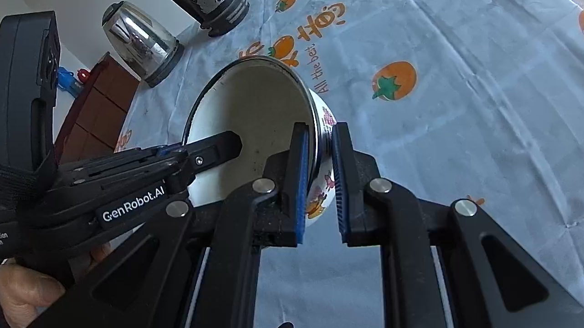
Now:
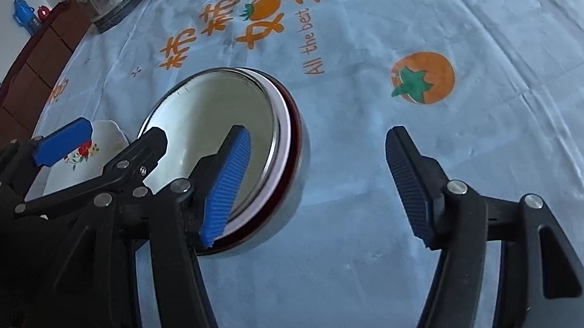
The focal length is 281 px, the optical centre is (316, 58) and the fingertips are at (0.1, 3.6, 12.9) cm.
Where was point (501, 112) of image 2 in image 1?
[450, 96]
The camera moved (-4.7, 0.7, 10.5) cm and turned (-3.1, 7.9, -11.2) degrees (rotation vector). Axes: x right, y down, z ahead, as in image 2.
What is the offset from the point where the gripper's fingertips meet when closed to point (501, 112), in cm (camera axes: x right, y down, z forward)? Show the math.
Match in image 1: (450, 96)
Lens distortion: too large to triangulate
Depth by eye ≈ 17.2 cm
Right of the camera ≈ 13.8 cm
Down from the camera ≈ 4.0 cm
Offset = (right, down, depth) - fingertips = (13.8, 4.0, 17.2) - (0.1, 3.6, 12.9) = (13.7, 0.4, 4.3) cm
Between the fingers? no
